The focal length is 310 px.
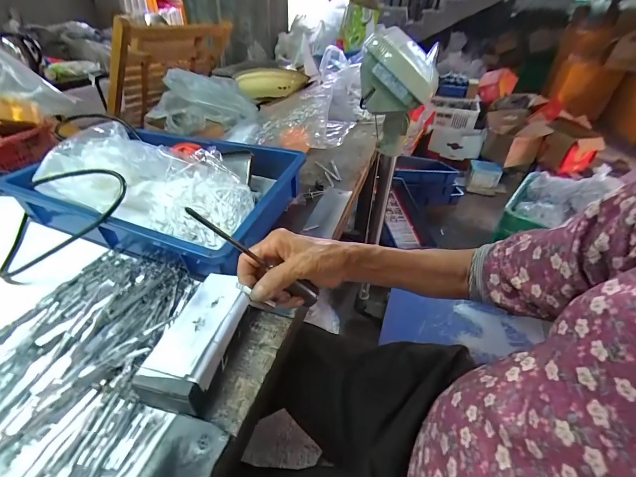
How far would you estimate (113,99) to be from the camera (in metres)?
1.29

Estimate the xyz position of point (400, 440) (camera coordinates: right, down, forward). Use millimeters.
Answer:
(94, 231, 352)

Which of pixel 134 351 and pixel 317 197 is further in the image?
pixel 317 197

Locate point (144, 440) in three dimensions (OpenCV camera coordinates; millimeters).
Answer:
(-155, 181, 277)

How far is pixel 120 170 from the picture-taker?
1.639 feet

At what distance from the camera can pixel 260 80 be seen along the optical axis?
829 millimetres

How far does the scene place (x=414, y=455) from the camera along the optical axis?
1.073 feet

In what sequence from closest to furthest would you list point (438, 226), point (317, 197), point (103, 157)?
1. point (103, 157)
2. point (317, 197)
3. point (438, 226)

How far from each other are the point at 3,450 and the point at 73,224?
37.3 centimetres

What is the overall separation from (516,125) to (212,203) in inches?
89.69

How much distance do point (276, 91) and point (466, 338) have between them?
3.188 ft

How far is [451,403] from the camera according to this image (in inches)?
11.35

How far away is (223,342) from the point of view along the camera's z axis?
32.0 centimetres

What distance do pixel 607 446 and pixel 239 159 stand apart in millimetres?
585

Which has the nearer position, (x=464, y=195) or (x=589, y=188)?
(x=589, y=188)

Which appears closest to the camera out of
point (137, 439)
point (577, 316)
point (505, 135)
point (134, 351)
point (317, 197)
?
point (577, 316)

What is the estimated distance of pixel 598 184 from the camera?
1.09 meters

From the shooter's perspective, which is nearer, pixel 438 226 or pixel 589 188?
pixel 589 188

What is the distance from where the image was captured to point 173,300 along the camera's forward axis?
15.29 inches

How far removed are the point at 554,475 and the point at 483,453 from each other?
0.05m

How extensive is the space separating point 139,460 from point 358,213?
104.5 cm

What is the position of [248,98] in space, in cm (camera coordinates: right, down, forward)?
(-20.5, -41.3, 91.2)

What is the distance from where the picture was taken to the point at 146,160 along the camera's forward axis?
1.697ft
